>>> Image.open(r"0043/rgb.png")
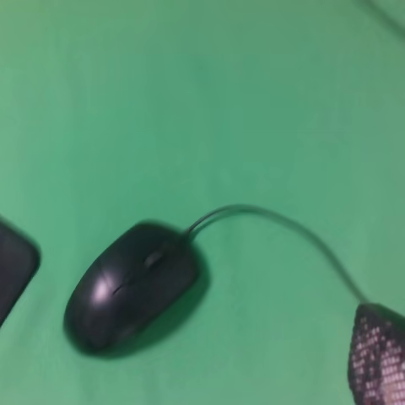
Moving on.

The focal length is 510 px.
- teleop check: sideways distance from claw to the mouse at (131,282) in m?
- 0.005 m to the left
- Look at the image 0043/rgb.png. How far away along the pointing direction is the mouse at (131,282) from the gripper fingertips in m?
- approximately 0.202 m
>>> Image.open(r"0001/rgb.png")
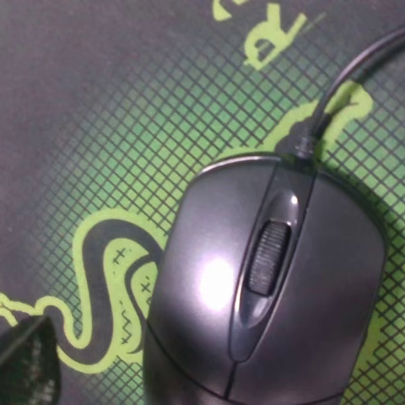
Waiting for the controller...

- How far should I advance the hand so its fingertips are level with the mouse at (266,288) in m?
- approximately 0.014 m
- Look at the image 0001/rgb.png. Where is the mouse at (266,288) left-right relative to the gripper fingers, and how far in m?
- 0.004 m to the right
